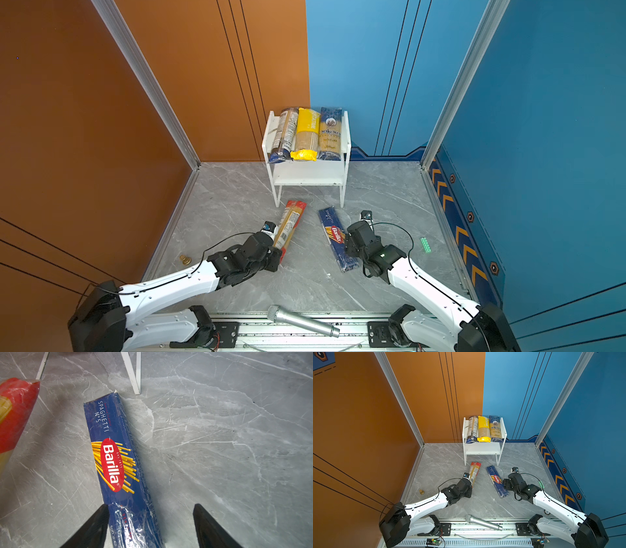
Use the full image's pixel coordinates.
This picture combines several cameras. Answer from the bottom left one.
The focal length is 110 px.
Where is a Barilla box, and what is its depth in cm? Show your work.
Position in the image: (116, 462)
Edge pixels: (99, 480), (141, 469)
Span in pixels = sqrt((141 - 99)**2 + (480 - 469)**2) = 43 px
Real span ~ 6.7 cm
Distance = focal length * real span / span in pixels = 110 * 6.7 / 43 = 17.1 cm
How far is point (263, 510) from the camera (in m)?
0.17
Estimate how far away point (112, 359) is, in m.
0.29
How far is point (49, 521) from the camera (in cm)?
19.9
